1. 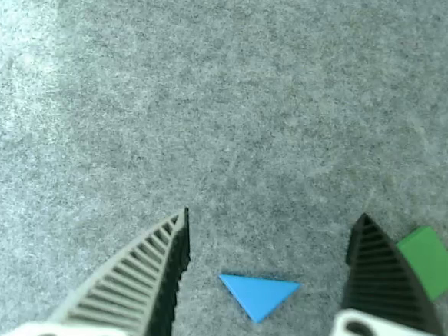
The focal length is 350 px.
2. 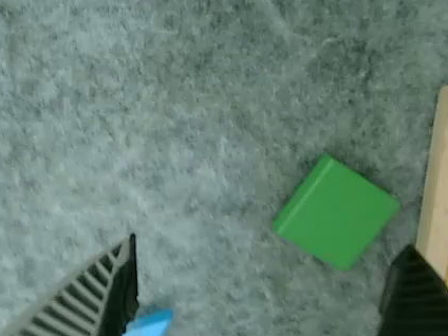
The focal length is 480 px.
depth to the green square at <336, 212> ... 0.175 m
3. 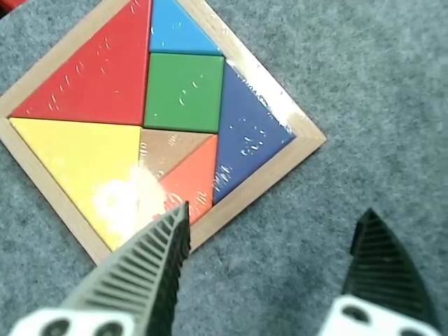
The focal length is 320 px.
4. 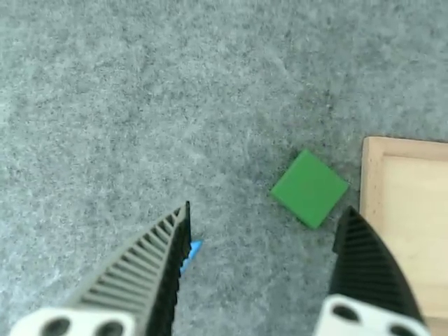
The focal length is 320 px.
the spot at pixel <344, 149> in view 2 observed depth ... 0.174 m
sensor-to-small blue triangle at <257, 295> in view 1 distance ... 0.177 m
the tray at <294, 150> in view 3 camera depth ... 0.181 m
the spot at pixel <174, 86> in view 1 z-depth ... 0.189 m
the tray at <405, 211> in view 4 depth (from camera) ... 0.180 m
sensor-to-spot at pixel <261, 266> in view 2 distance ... 0.186 m
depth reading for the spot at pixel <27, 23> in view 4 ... 0.172 m
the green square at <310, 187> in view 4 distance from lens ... 0.179 m
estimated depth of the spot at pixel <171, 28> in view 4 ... 0.180 m
